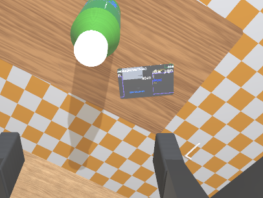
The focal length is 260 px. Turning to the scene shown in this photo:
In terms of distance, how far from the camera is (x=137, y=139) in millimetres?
466

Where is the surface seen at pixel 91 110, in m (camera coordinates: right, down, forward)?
(-0.069, 0.019, 0.431)

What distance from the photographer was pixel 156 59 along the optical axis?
38.8cm

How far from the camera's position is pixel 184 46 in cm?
38.0

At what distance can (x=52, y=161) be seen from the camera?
488 mm

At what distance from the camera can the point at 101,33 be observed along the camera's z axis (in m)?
0.230

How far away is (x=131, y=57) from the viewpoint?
15.17 inches

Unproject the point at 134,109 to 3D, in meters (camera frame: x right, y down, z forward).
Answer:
(0.005, 0.017, 0.433)

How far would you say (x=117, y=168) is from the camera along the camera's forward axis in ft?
1.648

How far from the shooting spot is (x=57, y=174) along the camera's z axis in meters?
1.622

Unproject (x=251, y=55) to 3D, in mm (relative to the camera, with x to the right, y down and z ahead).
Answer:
(174, -64, 391)

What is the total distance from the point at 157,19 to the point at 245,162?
320 millimetres

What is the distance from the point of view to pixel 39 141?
0.463m
